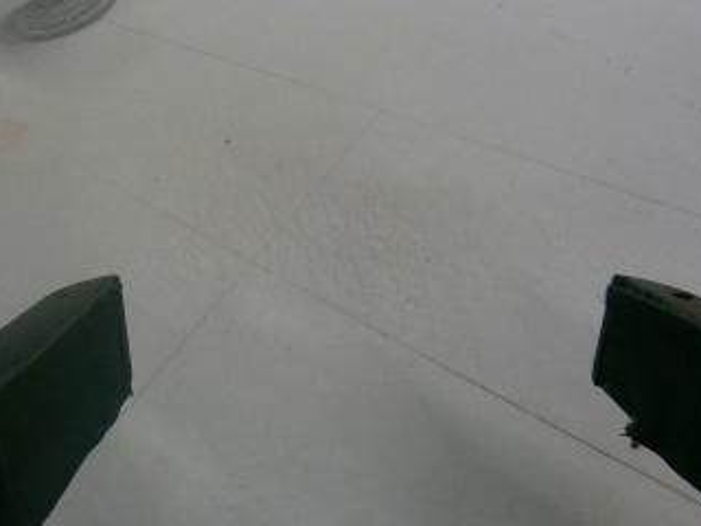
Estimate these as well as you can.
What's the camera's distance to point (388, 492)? around 13.0 cm
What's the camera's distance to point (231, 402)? around 14.6 cm
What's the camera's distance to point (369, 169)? around 19.5 cm
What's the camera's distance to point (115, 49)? around 25.7 cm
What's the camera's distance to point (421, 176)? around 19.1 cm
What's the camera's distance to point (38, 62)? around 25.5 cm
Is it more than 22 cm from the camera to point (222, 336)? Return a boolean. false
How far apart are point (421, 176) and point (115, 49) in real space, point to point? around 19.4 cm
